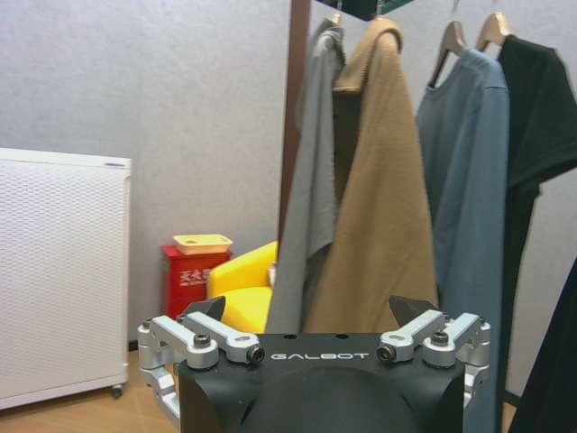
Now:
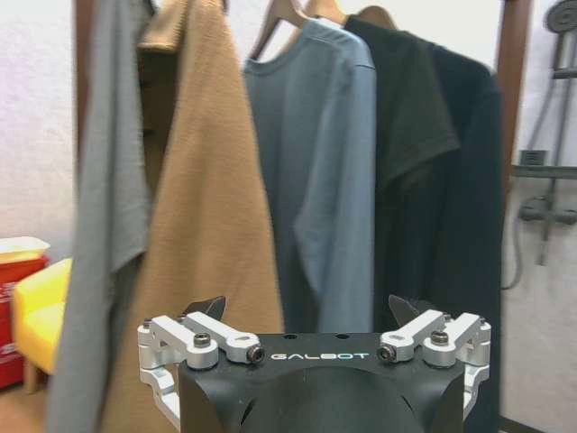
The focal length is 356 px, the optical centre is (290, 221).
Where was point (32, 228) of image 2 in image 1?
[221, 227]
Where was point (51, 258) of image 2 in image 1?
[234, 252]
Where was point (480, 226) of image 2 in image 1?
out of view
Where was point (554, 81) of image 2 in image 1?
out of view
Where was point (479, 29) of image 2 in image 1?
out of view
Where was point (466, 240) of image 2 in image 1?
out of view
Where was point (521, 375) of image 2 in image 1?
out of view
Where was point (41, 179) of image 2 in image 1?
[229, 189]
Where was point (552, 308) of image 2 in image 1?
out of view
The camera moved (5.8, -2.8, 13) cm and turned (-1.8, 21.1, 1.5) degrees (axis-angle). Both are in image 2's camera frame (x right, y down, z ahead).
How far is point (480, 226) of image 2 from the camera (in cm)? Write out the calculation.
Match in image 1: out of view, so can't triangulate
Depth ≈ 49.8 cm
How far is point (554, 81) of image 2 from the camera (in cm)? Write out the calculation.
Match in image 1: out of view, so can't triangulate
Depth ≈ 130.2 cm
